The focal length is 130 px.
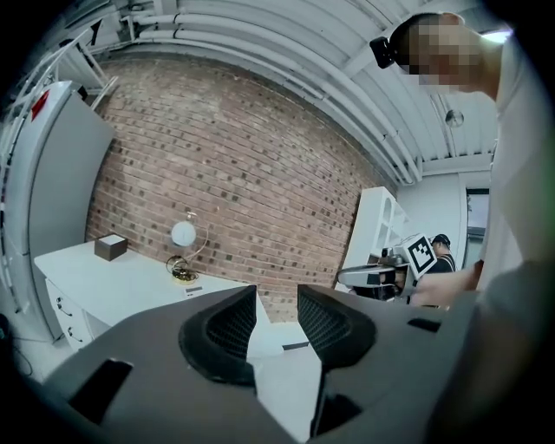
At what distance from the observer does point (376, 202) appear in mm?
1079

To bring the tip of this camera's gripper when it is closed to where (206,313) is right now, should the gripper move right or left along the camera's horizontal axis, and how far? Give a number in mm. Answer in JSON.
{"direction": "left", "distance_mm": 49}

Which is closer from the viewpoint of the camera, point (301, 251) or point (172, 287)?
point (172, 287)

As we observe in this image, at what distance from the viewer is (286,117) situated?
984mm

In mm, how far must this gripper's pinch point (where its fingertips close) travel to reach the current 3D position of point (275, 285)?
1039

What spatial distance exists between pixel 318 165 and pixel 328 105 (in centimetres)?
67.8

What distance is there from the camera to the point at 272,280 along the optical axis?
3.315ft

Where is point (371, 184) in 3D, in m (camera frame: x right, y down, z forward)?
(1.210, -0.462, 1.451)

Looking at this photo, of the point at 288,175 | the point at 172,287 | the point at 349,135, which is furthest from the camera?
the point at 349,135

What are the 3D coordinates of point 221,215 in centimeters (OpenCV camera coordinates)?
(-38.7, -3.0, 85.1)

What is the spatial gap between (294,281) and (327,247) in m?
0.448

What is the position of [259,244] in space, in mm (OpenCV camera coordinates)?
(-137, 189, 960)

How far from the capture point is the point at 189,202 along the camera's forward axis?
0.767 meters

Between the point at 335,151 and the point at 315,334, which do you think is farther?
the point at 335,151

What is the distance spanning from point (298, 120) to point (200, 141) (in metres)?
0.862

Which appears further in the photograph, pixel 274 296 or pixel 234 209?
pixel 274 296

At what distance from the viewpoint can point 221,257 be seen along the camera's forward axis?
862 millimetres

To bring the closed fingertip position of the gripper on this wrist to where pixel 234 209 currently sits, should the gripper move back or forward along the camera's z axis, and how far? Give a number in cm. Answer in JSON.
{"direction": "forward", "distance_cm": 77.2}

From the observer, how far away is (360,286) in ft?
0.660

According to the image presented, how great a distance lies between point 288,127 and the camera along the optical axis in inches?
39.17

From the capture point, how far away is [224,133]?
32.06 inches

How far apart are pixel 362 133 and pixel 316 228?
1226mm

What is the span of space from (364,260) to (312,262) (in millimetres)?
478

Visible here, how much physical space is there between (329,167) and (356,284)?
1.209 meters

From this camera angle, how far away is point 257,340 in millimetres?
465

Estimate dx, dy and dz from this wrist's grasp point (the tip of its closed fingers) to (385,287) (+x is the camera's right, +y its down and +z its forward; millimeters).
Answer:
(198, 76, 82)

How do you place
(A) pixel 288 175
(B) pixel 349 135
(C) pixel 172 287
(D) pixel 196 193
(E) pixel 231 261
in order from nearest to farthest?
(C) pixel 172 287 → (D) pixel 196 193 → (E) pixel 231 261 → (A) pixel 288 175 → (B) pixel 349 135
